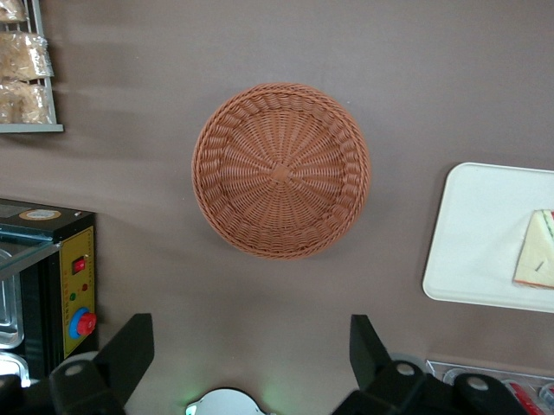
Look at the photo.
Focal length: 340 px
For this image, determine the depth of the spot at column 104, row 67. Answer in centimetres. 57.7
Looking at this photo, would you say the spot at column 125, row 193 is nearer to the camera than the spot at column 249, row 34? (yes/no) no
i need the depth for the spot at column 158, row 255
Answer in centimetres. 66.2
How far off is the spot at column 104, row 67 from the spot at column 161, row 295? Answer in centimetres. 43.8
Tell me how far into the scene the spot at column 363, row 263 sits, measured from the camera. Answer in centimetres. 64.0
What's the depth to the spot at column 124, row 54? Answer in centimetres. 57.0
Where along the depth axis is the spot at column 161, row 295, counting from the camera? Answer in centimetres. 68.5
